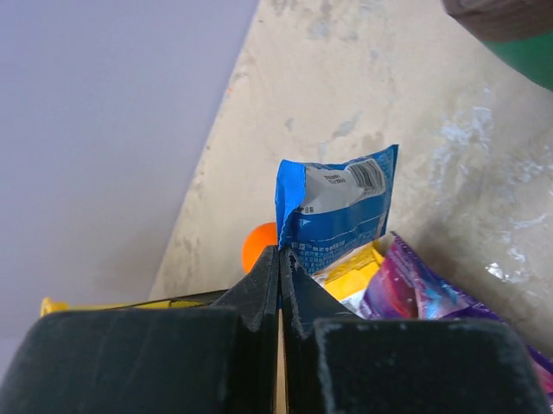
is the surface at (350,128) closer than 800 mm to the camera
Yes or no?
yes
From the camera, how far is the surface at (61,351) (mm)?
31
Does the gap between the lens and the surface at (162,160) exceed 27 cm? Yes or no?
yes
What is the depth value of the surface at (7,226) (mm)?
580
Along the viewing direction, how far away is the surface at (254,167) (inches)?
19.2
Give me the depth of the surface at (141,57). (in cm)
46.7
